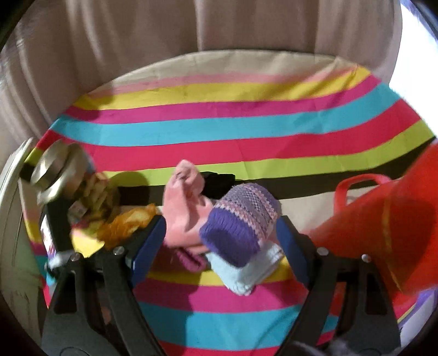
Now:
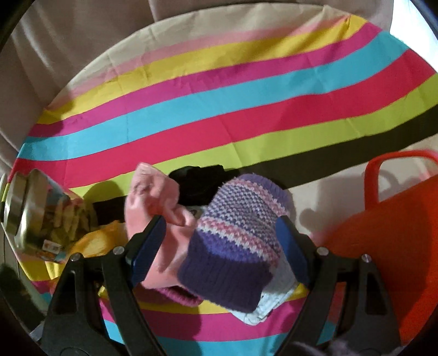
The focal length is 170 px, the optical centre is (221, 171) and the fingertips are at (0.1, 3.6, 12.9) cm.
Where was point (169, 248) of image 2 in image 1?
[193, 218]
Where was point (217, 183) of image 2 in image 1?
[229, 186]
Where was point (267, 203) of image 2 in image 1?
[262, 202]
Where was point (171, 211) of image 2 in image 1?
[196, 196]
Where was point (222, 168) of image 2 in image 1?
[234, 177]
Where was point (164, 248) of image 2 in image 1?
[189, 217]
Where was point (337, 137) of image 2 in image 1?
[324, 169]
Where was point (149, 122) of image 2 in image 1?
[179, 133]
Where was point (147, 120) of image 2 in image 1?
[177, 130]
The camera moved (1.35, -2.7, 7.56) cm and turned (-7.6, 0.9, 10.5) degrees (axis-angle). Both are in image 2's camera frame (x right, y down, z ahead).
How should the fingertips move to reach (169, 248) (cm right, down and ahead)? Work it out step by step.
Same point in image 1: (193, 218)
Lens distortion: too large to triangulate
Depth ≈ 11.4 cm
Right of the camera ≈ -3.9 cm
Down from the camera ≈ 5.8 cm
From the fingertips = (right, down, depth) - fingertips = (-3.9, 5.8, 11.4) - (0.1, 3.6, 12.9) = (-4.0, 2.2, -1.5) cm
Would the fingertips close on that exact spot? maybe
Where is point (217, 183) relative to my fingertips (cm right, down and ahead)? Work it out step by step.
Same point in image 1: (229, 186)
Lens distortion: small
Without the rotation = (229, 186) rotated by (7.6, -0.9, -10.5) degrees = (227, 162)
Shift in y = 162 - 183 = -21 px
Pixels from centre = 162 - 171 = -9 px
Depth = (focal length * move down - pixels from centre * move ahead) / shift = (170 * (-2.7) - (-9) * 7.56) / (-21) = (-459 - (-68.04)) / (-21) = -390.96 / (-21) = 18.6 cm
Right of the camera = (x - centre x) * depth / focal length = (217 - 221) * 18.6 / 170 = -0.4 cm
Down from the camera = (y - centre y) * depth / focal length = (183 - 171) * 18.6 / 170 = 1.3 cm
From the fingertips = (right, down, depth) - fingertips = (-0.4, 1.3, 18.6) - (0.1, 3.6, 12.9) = (-0.5, -2.3, 5.7) cm
Would the fingertips close on that exact spot? no
